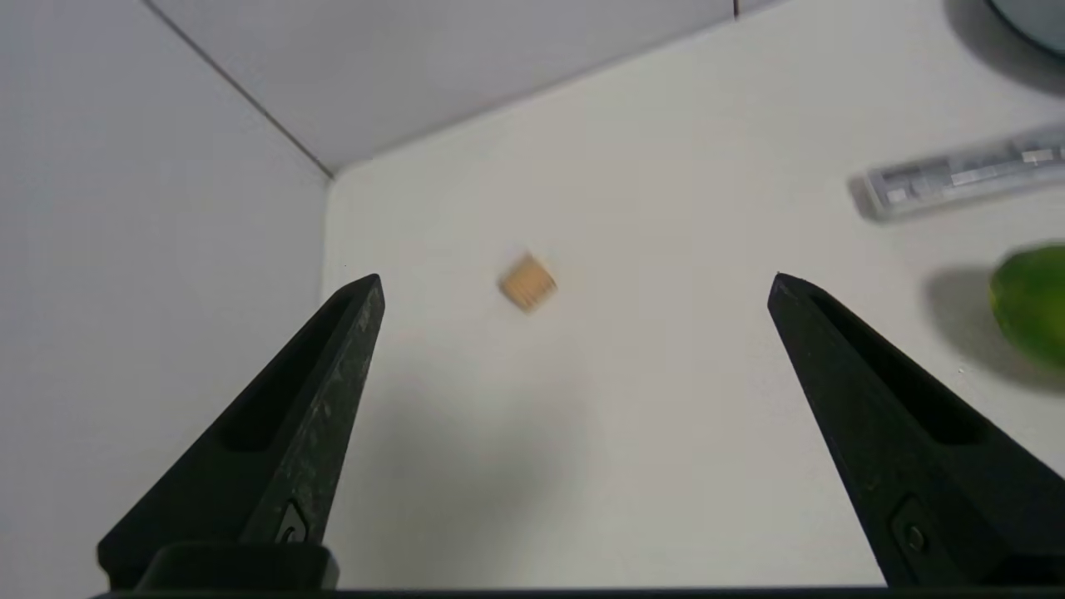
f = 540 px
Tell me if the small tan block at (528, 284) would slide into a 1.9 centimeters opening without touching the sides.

No.

